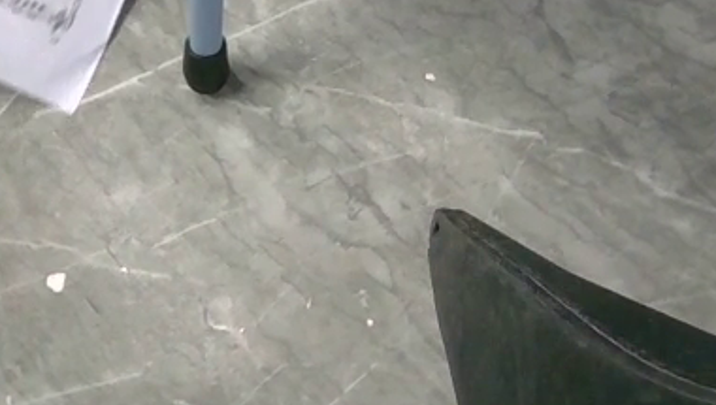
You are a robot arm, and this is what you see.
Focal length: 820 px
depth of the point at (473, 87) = 31.9cm.
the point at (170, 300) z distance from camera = 33.4cm.
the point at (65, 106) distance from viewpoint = 36.5cm.
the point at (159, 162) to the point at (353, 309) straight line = 10.6cm.
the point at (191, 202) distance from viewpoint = 34.0cm.
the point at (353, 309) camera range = 31.5cm.
